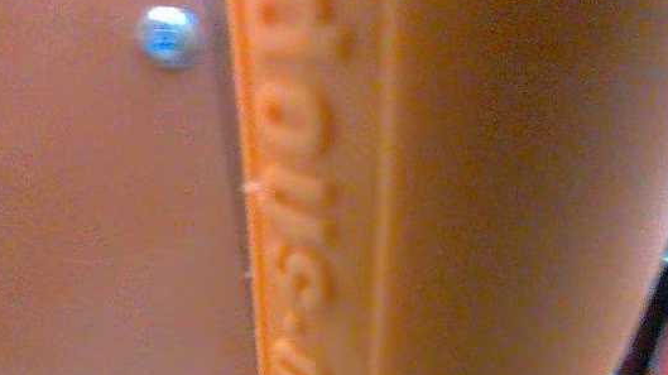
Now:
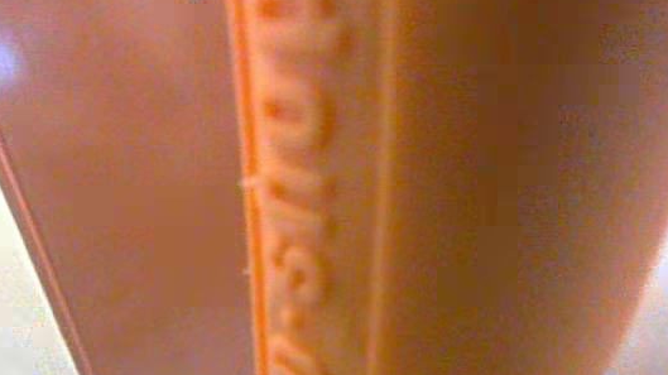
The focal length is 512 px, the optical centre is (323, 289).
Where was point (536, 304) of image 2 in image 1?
moved
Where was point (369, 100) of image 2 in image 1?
moved
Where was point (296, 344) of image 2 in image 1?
moved
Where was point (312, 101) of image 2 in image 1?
moved
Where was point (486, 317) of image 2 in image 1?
moved
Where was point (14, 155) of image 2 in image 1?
out of view
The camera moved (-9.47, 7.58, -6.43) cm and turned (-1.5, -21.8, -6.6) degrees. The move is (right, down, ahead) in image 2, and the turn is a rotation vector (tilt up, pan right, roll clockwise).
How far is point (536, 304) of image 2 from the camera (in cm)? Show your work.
Match in image 1: it moved, so can't triangulate
Depth by eye: about 4.9 cm
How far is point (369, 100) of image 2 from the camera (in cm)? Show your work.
Match in image 1: it moved, so can't triangulate
Depth by eye: about 4.6 cm
